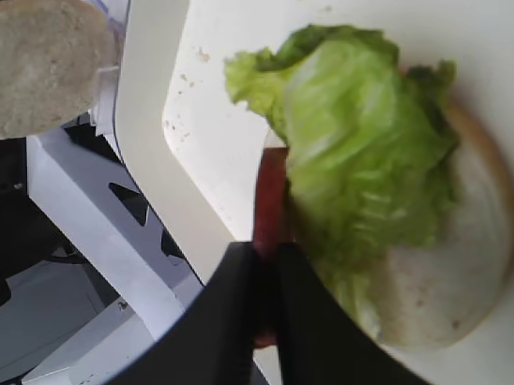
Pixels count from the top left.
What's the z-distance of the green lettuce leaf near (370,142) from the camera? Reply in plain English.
From where the picture was taken, the green lettuce leaf near (370,142) is about 0.108 m away.
